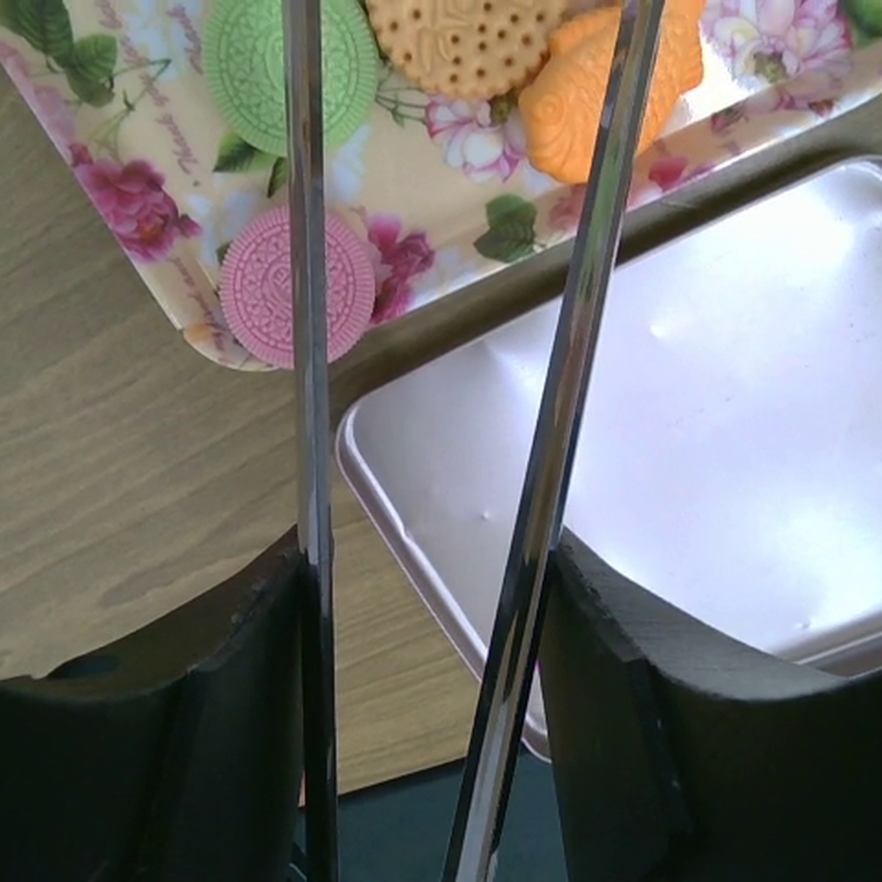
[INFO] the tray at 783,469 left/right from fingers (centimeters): right by 11.8
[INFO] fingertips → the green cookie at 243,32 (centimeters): 13.1
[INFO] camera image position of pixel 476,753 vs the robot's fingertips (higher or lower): lower
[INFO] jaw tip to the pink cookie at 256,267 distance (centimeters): 9.7
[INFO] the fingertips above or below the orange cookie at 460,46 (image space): below
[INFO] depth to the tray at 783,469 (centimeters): 23.9
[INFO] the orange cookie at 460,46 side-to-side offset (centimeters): right by 0.8
